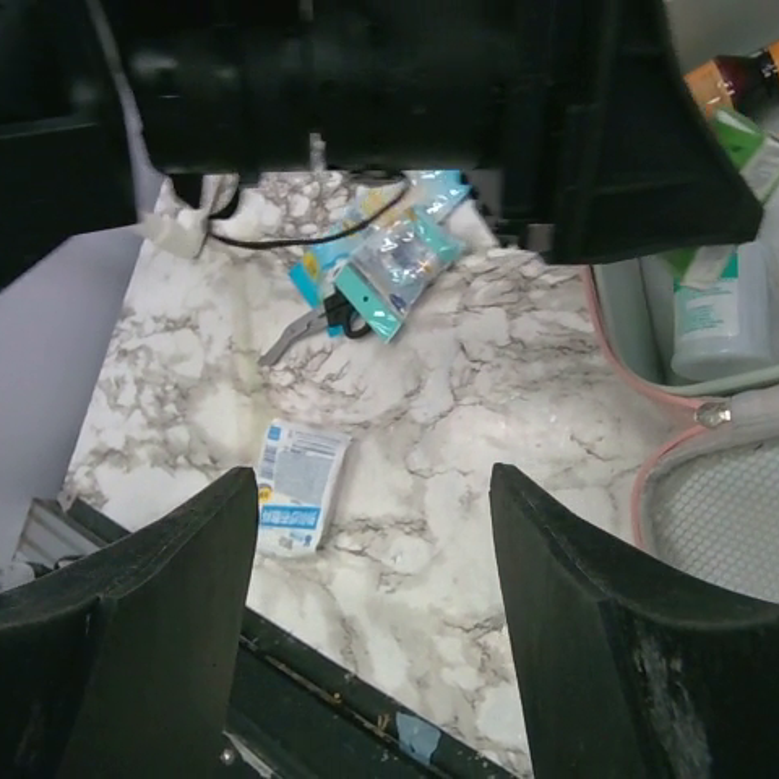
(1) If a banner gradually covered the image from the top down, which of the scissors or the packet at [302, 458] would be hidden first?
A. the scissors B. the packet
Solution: A. the scissors
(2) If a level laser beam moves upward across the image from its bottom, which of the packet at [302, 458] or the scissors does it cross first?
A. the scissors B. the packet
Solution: B. the packet
